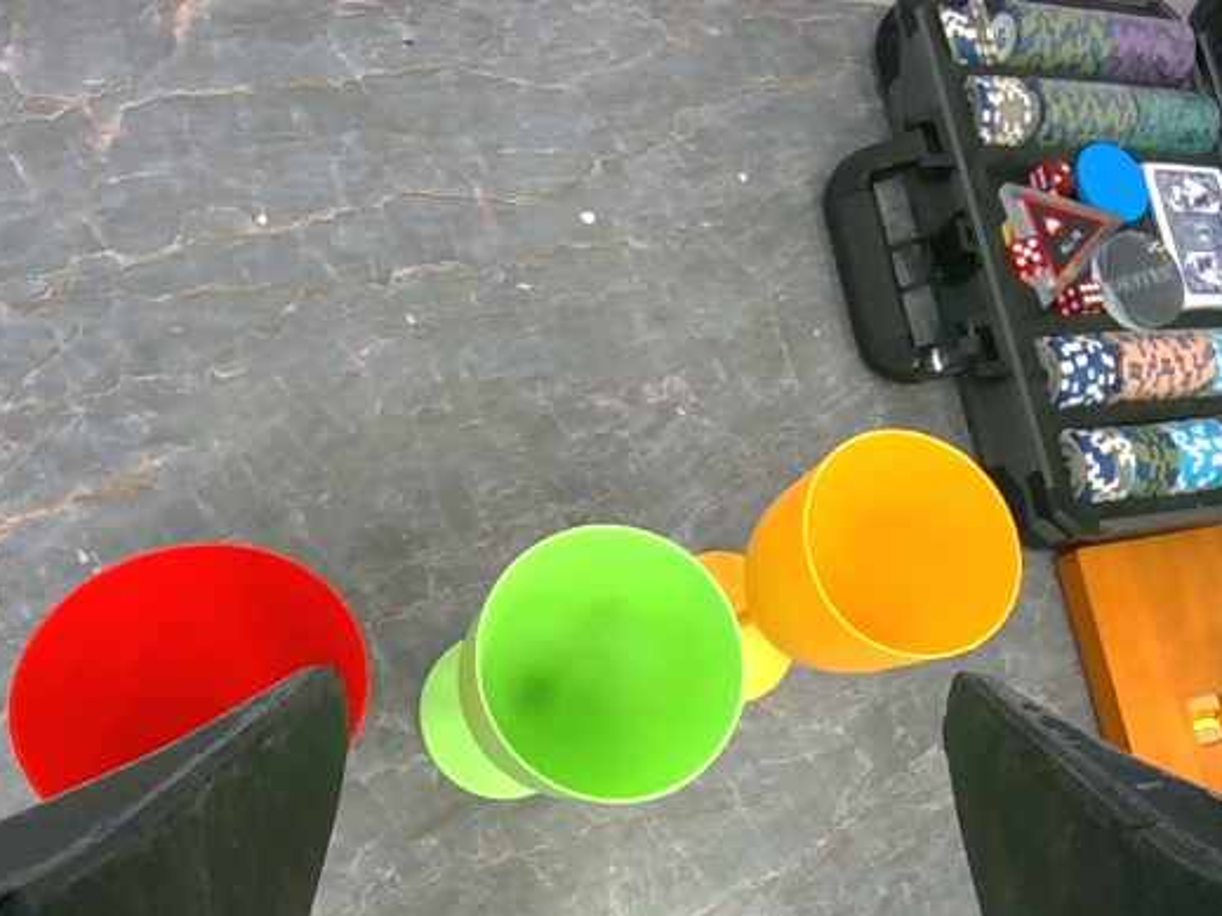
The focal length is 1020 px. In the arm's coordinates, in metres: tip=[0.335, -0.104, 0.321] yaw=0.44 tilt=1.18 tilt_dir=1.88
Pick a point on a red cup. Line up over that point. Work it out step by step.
Red cup: pixel (194, 622)
Going straight down, the gripper lands at: (426, 804)
Gap right in the picture ≈ -0.081 m
Gap up in the picture ≈ 0.041 m
Picture right, in the arm's axes = (cos(yaw), sin(yaw)) = (cos(0.44), sin(0.44)) = (0.905, 0.426)
Picture up, in the arm's axes = (-sin(yaw), cos(yaw)) = (-0.426, 0.905)
Move = gap right × picture right + gap up × picture up = -0.081 × (0.905, 0.426) + 0.041 × (-0.426, 0.905) = (-0.091, 0.003) m
New position = tip + move = (0.335, -0.104) + (-0.091, 0.003) = (0.244, -0.101) m
Length of the move = √((-0.091)² + 0.003²) = 0.091 m
Lined up already (within 0.02 m)? 0.091 ≥ 0.02, so no
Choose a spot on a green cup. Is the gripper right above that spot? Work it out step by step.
Green cup: pixel (582, 700)
Going straight down, the gripper lands at: (426, 804)
Gap right in the picture ≈ 0.049 m
Gap up in the picture ≈ 0.036 m
Picture right, in the arm's axes = (cos(yaw), sin(yaw)) = (cos(0.44), sin(0.44)) = (0.905, 0.426)
Picture up, in the arm's axes = (-sin(yaw), cos(yaw)) = (-0.426, 0.905)
Move = gap right × picture right + gap up × picture up = 0.049 × (0.905, 0.426) + 0.036 × (-0.426, 0.905) = (0.029, 0.053) m
New position = tip + move = (0.335, -0.104) + (0.029, 0.053) = (0.364, -0.051) m
Length of the move = √(0.029² + 0.053²) = 0.060 m
Lined up (within 0.02 m)? 0.060 ≥ 0.02, so no
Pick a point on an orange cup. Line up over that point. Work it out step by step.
Orange cup: pixel (872, 582)
Going straight down, the gripper lands at: (426, 804)
Gap right in the picture ≈ 0.164 m
Gap up in the picture ≈ 0.085 m
Picture right, in the arm's axes = (cos(yaw), sin(yaw)) = (cos(0.44), sin(0.44)) = (0.905, 0.426)
Picture up, in the arm's axes = (-sin(yaw), cos(yaw)) = (-0.426, 0.905)
Move = gap right × picture right + gap up × picture up = 0.164 × (0.905, 0.426) + 0.085 × (-0.426, 0.905) = (0.112, 0.147) m
New position = tip + move = (0.335, -0.104) + (0.112, 0.147) = (0.447, 0.043) m
Length of the move = √(0.112² + 0.147²) = 0.185 m
Lined up already (within 0.02 m)? 0.185 ≥ 0.02, so no
